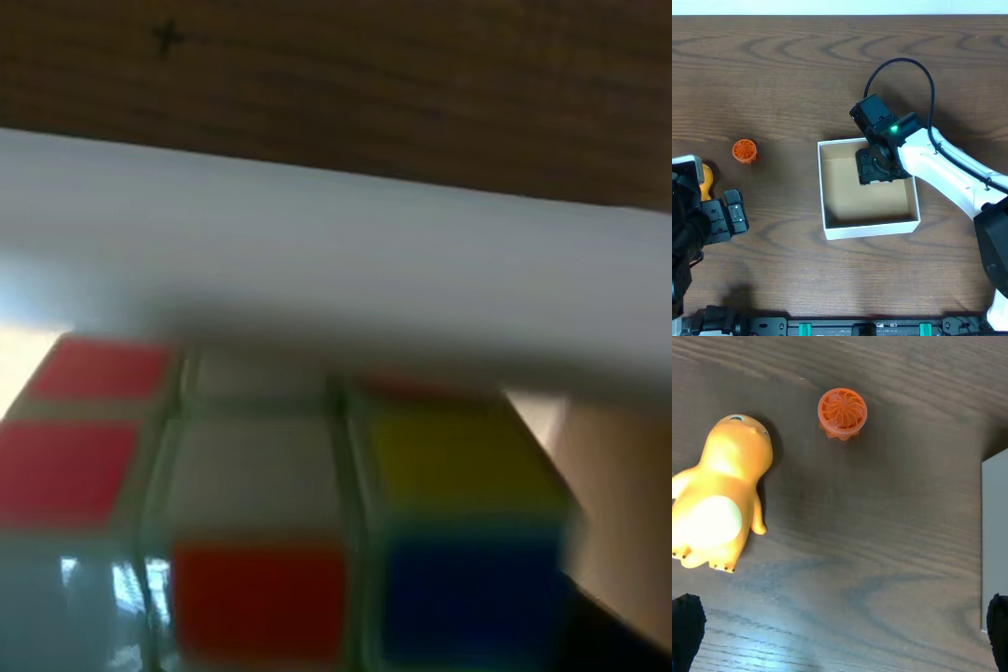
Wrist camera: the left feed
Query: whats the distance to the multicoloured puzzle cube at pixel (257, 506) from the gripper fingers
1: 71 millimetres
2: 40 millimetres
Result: 2
